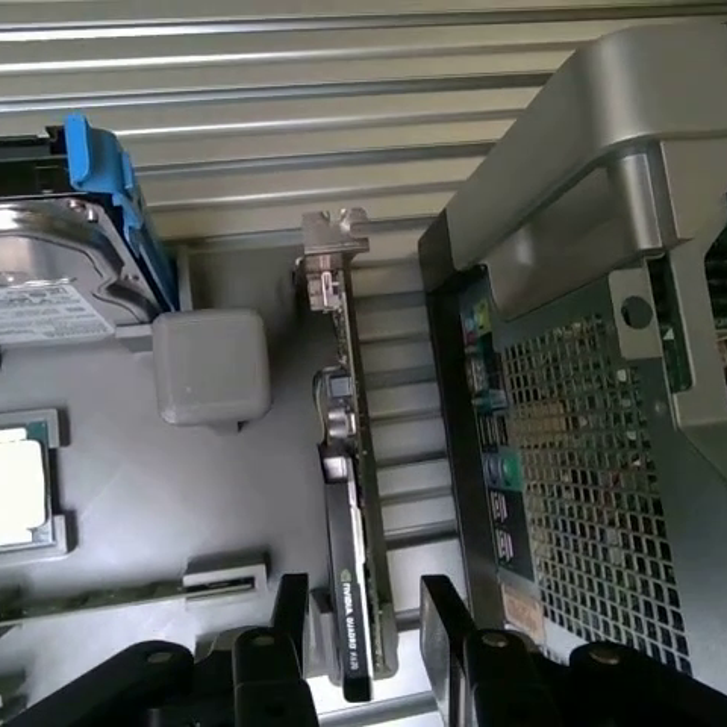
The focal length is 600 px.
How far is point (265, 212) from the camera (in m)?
0.308
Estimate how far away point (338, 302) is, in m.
0.210
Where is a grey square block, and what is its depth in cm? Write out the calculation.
Pixel: (209, 352)
Opposite edges: (207, 311), (215, 425)
Size in pixels = sqrt((215 - 207)^2 + (425 - 311)^2) = 114 px
Real size: about 2.9 cm
Depth = focal length * real size / size in pixels = 600 * 2.9 / 114 = 15.3 cm
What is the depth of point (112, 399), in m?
0.279
